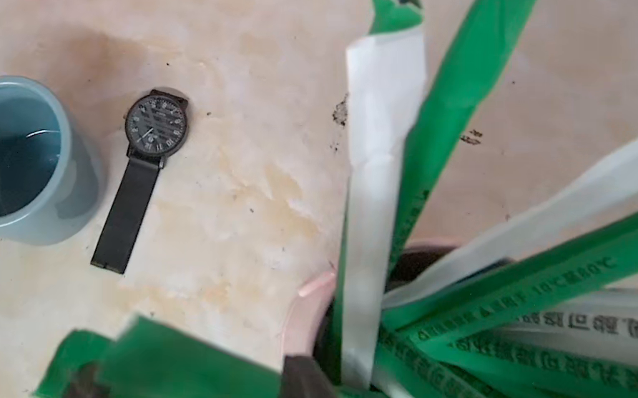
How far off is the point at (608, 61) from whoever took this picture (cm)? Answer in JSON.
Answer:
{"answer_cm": 35.6}
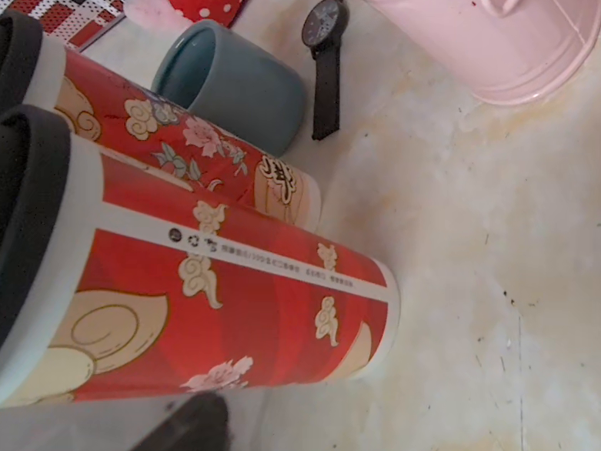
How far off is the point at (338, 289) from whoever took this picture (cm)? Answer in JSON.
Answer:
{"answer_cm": 24.9}
